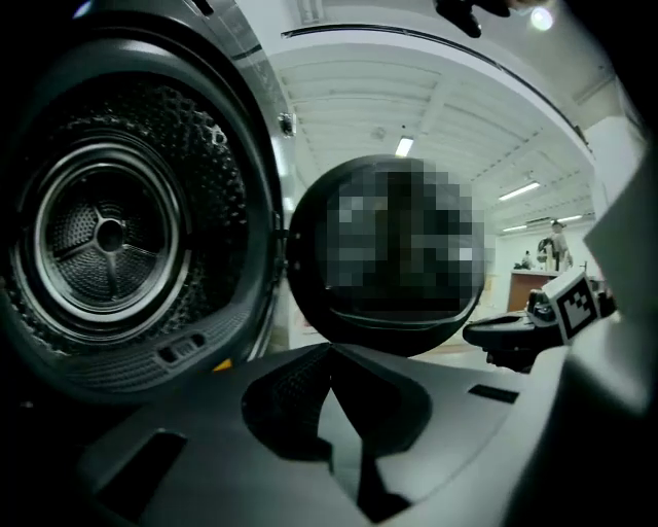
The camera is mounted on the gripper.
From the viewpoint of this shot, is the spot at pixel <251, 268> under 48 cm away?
Yes
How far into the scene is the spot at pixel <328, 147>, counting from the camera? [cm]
257.5
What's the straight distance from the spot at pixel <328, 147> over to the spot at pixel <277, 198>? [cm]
314.3
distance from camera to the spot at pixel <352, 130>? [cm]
206.3
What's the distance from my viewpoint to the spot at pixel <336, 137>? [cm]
227.0
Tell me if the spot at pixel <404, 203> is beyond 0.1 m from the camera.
Yes
